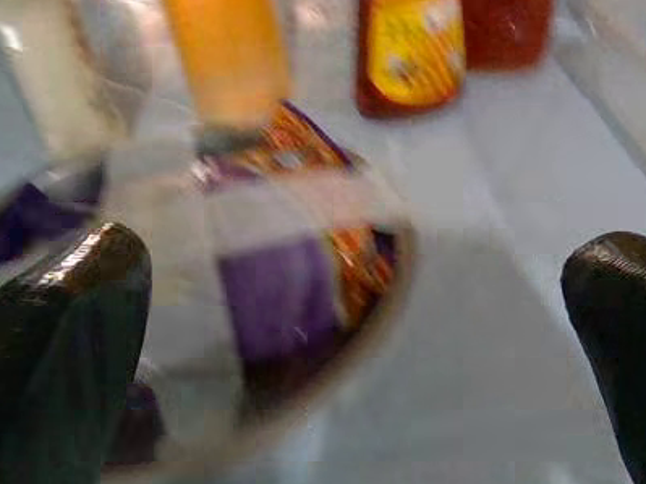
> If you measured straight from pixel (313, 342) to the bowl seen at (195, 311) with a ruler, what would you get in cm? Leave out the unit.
3.2
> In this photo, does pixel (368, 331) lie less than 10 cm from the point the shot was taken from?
no
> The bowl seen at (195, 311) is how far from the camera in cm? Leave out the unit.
17.3
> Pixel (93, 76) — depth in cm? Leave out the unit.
29.3
